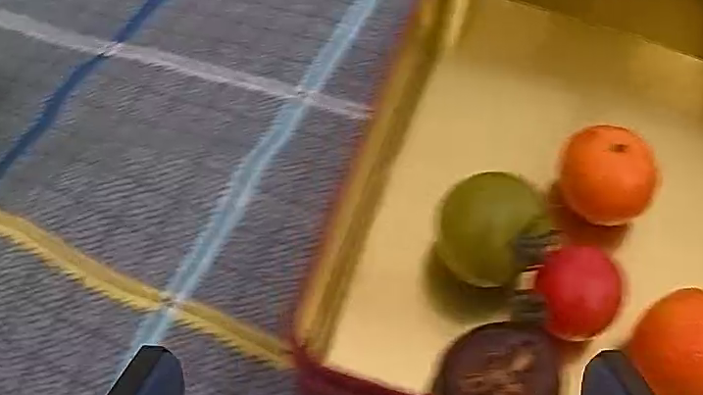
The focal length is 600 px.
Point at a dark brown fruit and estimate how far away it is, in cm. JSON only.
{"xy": [505, 370], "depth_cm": 15.9}
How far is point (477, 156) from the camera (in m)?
0.238
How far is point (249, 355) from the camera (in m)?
0.181
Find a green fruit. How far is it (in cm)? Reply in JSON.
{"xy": [494, 223], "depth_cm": 18.0}
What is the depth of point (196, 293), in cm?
19.2
